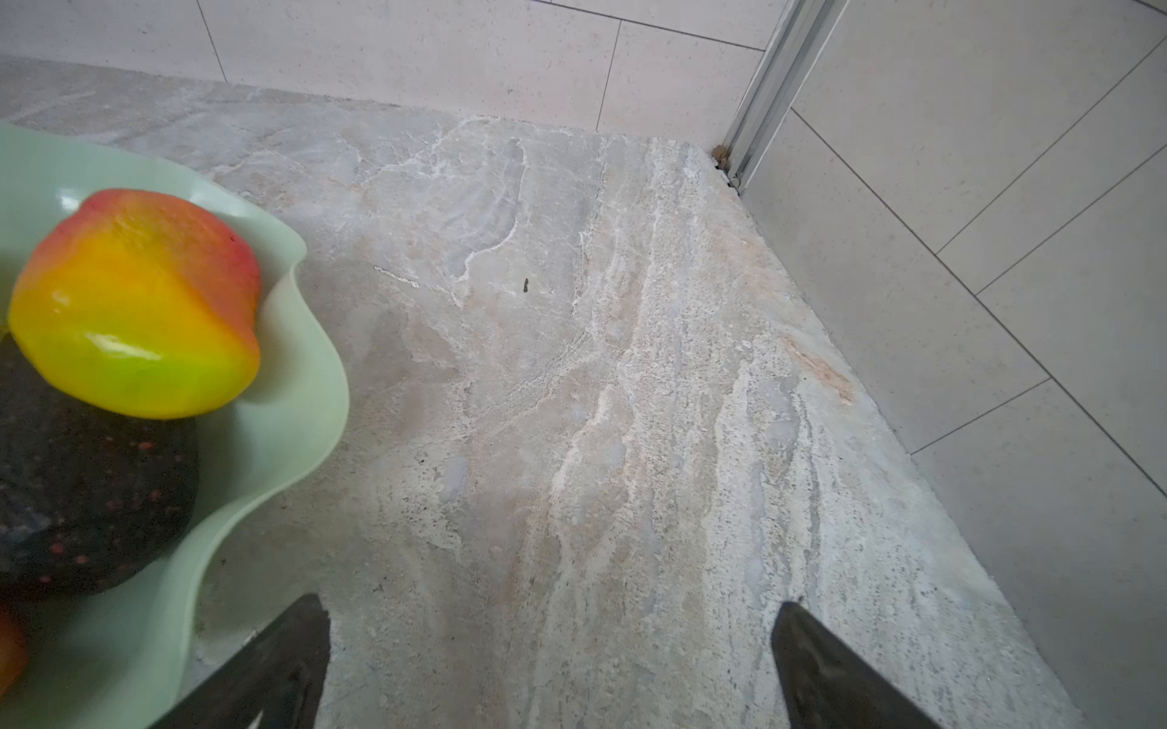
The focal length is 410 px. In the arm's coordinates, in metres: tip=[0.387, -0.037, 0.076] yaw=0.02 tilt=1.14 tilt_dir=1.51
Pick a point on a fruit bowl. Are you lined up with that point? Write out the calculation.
Fruit bowl: at (111, 641)
Spot straight below the gripper: (530, 655)
Offset right in the picture ≈ -0.125 m
Offset up in the picture ≈ 0.001 m
Picture right, in the arm's axes = (cos(yaw), sin(yaw)) = (cos(0.02), sin(0.02)) = (1.000, 0.020)
Picture up, in the arm's axes = (-sin(yaw), cos(yaw)) = (-0.020, 1.000)
Move = offset right * picture right + offset up * picture up = -0.125 * (1.000, 0.020) + 0.001 * (-0.020, 1.000) = (-0.125, -0.002) m
Target = tip + move = (0.387, -0.037) + (-0.125, -0.002) = (0.262, -0.039) m
Distance to move = sqrt((-0.125)^2 + (-0.002)^2) = 0.125 m
Lined up (within 0.02 m)? 0.125 >= 0.02, so no
